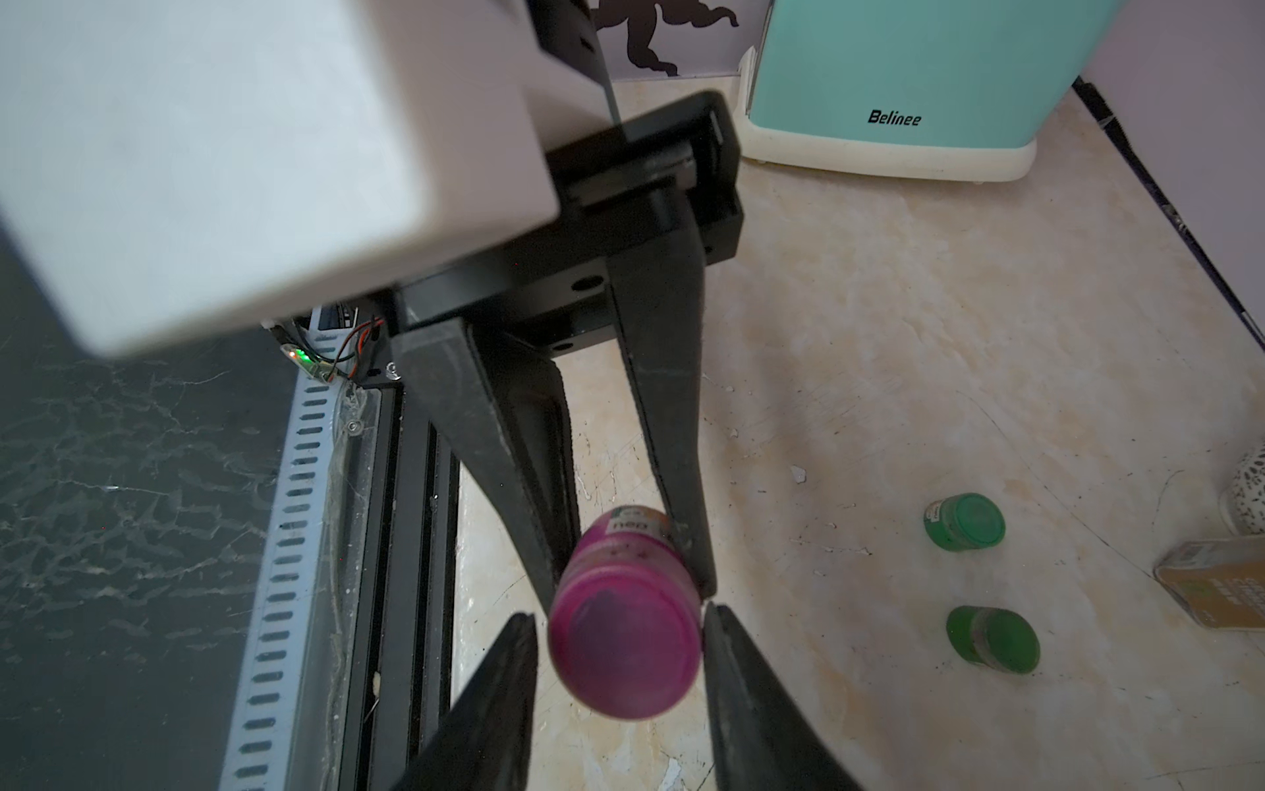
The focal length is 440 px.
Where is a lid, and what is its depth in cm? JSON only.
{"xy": [626, 650], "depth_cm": 9.3}
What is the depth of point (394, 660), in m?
0.292
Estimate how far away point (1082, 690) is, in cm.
29.1
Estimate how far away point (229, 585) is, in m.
0.304
